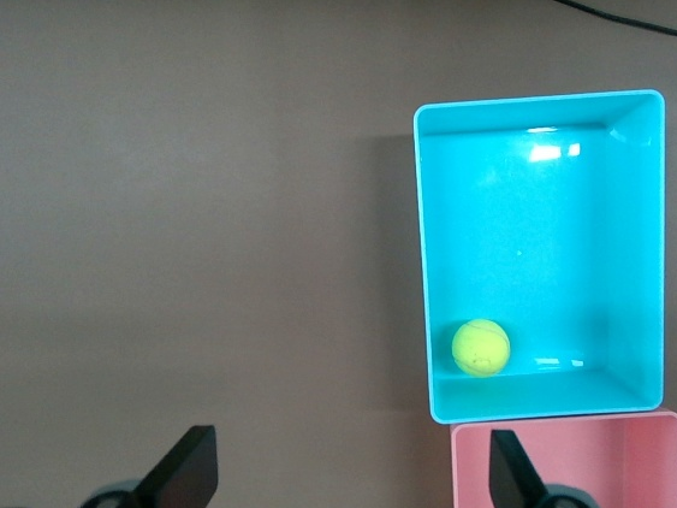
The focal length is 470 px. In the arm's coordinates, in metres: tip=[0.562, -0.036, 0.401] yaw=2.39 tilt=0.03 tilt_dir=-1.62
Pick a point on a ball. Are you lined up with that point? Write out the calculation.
Ball: at (480, 347)
Going straight down, the gripper lands at: (382, 288)
Gap right in the picture ≈ 0.108 m
Gap up in the picture ≈ -0.058 m
Picture right, in the arm's axes = (cos(yaw), sin(yaw)) = (cos(2.39), sin(2.39)) = (-0.731, 0.683)
Picture up, in the arm's axes = (-sin(yaw), cos(yaw)) = (-0.683, -0.731)
Move = gap right · picture right + gap up · picture up = 0.108 · (-0.731, 0.683) + (-0.058) · (-0.683, -0.731) = (-0.039, 0.116) m
Target = tip + move = (0.562, -0.036) + (-0.039, 0.116) = (0.523, 0.080) m
Length of the move = √((-0.039)² + 0.116²) = 0.122 m
Lined up (within 0.02 m)? 0.122 ≥ 0.02, so no
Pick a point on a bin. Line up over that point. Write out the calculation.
Bin: at (637, 220)
Going straight down, the gripper lands at: (382, 288)
Gap right in the picture ≈ 0.274 m
Gap up in the picture ≈ 0.077 m
Picture right, in the arm's axes = (cos(yaw), sin(yaw)) = (cos(2.39), sin(2.39)) = (-0.731, 0.683)
Picture up, in the arm's axes = (-sin(yaw), cos(yaw)) = (-0.683, -0.731)
Move = gap right · picture right + gap up · picture up = 0.274 · (-0.731, 0.683) + 0.077 · (-0.683, -0.731) = (-0.253, 0.131) m
Target = tip + move = (0.562, -0.036) + (-0.253, 0.131) = (0.309, 0.095) m
Length of the move = √((-0.253)² + 0.131²) = 0.285 m
Lined up before moving (within 0.02 m)? 0.285 ≥ 0.02, so no
